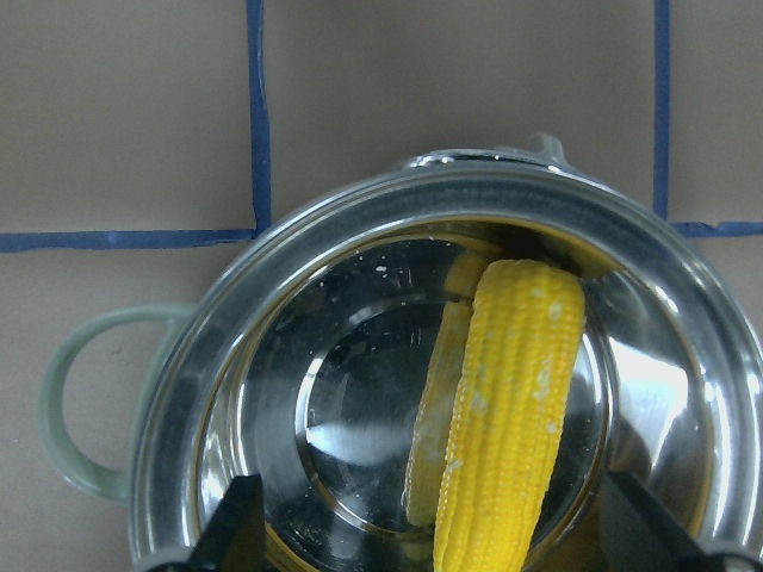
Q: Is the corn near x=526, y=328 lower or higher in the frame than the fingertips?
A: higher
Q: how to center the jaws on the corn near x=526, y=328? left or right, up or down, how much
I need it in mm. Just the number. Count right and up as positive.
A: 51, 30
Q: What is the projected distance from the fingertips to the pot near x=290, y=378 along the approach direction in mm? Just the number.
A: 122
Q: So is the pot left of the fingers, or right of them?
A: left
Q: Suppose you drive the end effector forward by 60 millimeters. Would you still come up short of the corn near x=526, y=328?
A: yes
